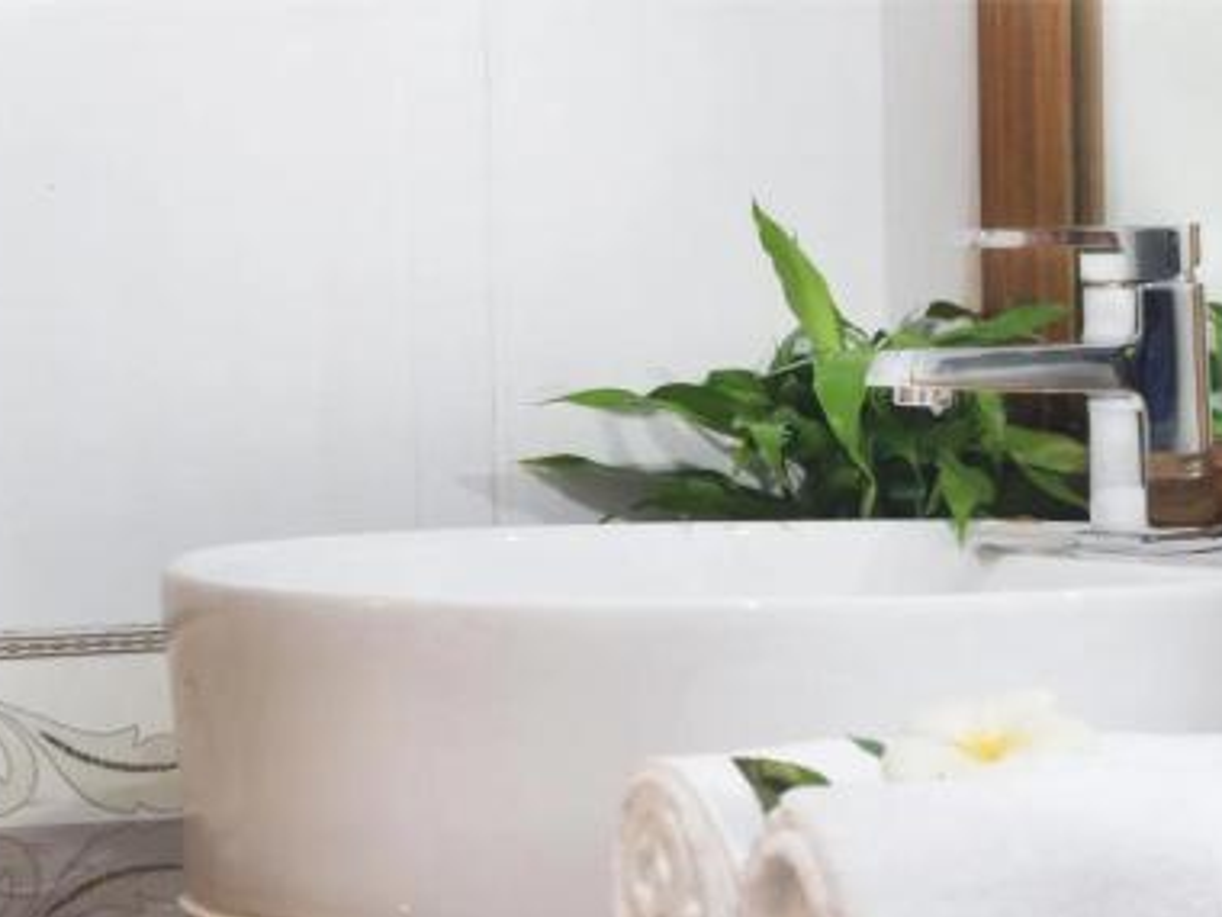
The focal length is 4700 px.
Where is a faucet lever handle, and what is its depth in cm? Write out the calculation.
Position in the image: (1107, 249)
Edges: (966, 236), (1197, 255)
Span in pixels = √((1197 - 966)² + (255 - 236)²) = 232 px
Physical span ≈ 9.9 cm
Distance = focal length × physical span / span in pixels = 4700 × 9.9 / 232 = 200.6 cm
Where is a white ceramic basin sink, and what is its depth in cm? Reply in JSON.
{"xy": [631, 657], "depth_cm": 178.9}
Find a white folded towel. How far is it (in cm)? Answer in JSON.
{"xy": [699, 863], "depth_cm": 162.8}
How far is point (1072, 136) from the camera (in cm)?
227.6
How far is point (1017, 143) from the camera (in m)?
2.310
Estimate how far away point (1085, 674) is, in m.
1.810
